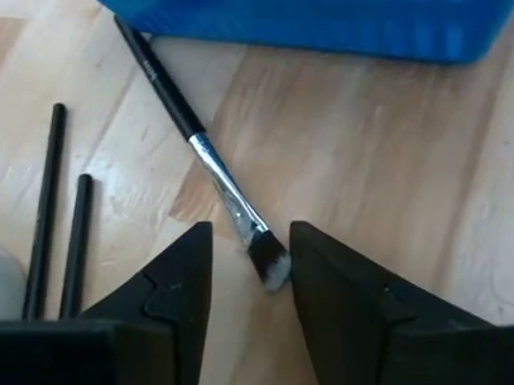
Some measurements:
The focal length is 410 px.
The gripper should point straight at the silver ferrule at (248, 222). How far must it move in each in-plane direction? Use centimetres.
0.2 to the left, then 0.8 up
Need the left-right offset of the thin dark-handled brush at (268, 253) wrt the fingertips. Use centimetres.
0.2 to the right
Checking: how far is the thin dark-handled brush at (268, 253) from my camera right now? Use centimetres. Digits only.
9.7
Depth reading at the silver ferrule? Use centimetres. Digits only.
10.1
